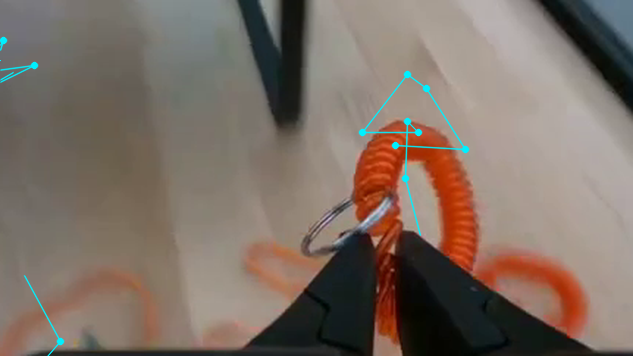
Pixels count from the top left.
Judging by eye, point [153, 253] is 0.24 meters from the camera.
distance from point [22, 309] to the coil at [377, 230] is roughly 0.19 meters
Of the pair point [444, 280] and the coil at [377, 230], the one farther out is the coil at [377, 230].
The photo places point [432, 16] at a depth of 0.35 meters.
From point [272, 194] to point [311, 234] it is 0.03 meters.
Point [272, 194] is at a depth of 0.26 meters.
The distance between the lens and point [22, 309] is 0.22 meters.
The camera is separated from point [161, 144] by 0.27 meters.
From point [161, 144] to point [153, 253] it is 0.07 meters.
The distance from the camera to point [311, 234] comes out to 0.24 meters.
